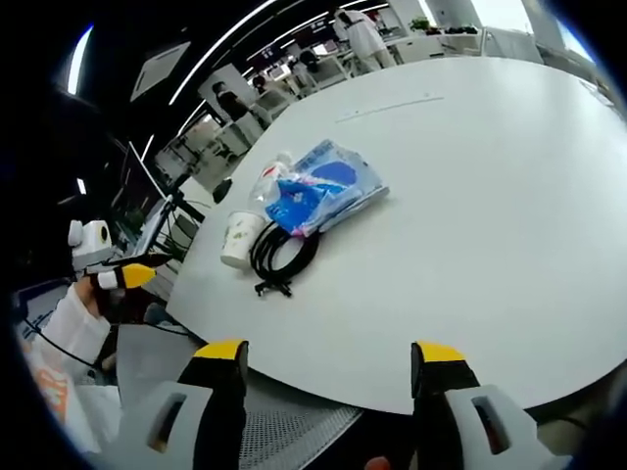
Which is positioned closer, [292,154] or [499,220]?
[499,220]

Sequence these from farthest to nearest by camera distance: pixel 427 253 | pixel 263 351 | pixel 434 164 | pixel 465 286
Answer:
pixel 434 164 → pixel 263 351 → pixel 427 253 → pixel 465 286

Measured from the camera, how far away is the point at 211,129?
3965 millimetres

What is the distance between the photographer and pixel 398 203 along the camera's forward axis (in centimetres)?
24.7

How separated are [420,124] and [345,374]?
41.4 centimetres

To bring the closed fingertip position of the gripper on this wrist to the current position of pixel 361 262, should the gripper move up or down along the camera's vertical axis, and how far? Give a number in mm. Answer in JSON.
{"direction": "up", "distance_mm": 36}

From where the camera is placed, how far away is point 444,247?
18.6cm

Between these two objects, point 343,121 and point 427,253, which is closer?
point 427,253

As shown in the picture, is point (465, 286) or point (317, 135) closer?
point (465, 286)

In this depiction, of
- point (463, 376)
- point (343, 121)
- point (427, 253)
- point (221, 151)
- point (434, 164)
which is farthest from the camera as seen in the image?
point (221, 151)

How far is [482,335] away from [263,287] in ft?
0.85

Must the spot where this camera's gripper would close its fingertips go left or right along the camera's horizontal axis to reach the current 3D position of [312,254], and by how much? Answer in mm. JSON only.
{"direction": "left", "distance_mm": 29}

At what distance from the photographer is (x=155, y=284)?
130.2 centimetres

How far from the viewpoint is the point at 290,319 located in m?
0.23

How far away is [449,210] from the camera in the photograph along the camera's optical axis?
204 millimetres

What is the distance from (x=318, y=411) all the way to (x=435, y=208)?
10.00 inches

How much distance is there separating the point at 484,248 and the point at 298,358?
0.23 m

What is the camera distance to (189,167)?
4124 millimetres

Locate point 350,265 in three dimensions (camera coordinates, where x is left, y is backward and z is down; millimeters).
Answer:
(-27, -233, 23)

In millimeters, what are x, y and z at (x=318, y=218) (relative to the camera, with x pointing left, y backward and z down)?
(9, -245, -32)

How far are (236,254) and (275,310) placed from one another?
106 millimetres

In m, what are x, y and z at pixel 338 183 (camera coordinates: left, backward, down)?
(-0.019, -0.309, -0.096)

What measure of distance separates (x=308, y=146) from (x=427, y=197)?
360 mm

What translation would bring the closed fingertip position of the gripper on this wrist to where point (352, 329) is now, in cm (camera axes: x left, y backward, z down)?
(-1.4, -6.4, 2.8)

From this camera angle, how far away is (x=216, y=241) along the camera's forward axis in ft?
1.50

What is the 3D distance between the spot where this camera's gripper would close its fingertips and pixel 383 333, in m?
0.07

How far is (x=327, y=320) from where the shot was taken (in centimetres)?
21.0
